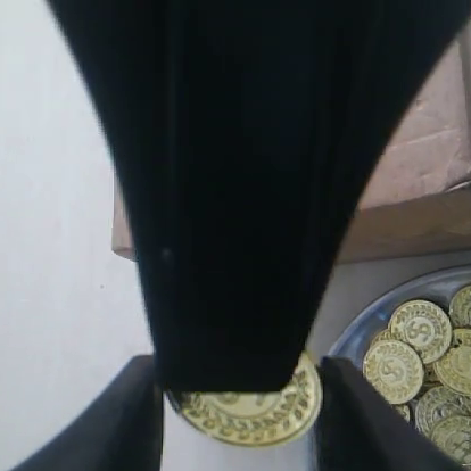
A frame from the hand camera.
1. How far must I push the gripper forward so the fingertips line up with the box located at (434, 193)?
11.4 cm
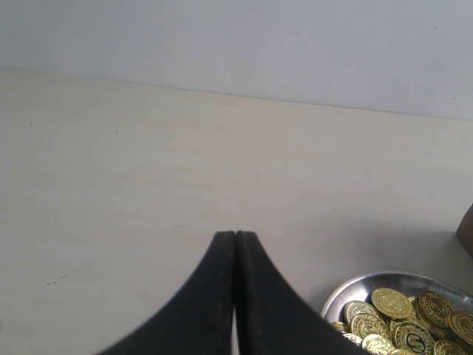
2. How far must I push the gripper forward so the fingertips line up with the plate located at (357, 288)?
16.4 cm
